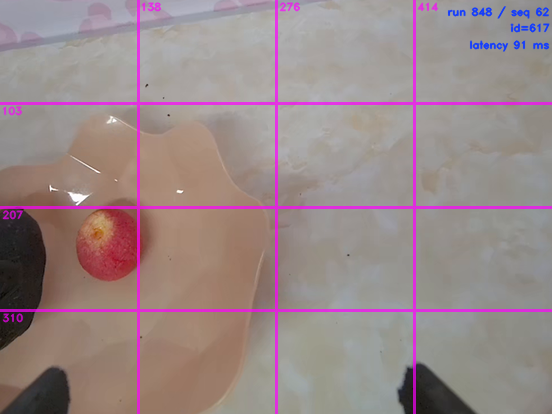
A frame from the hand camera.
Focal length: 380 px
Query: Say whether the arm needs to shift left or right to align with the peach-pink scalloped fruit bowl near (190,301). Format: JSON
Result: {"value": "left"}
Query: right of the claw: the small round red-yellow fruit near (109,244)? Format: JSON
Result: {"value": false}
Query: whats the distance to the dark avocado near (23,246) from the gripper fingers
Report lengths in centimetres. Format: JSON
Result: {"value_cm": 22.7}
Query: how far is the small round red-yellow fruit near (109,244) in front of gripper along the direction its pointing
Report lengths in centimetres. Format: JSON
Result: {"value_cm": 17.4}
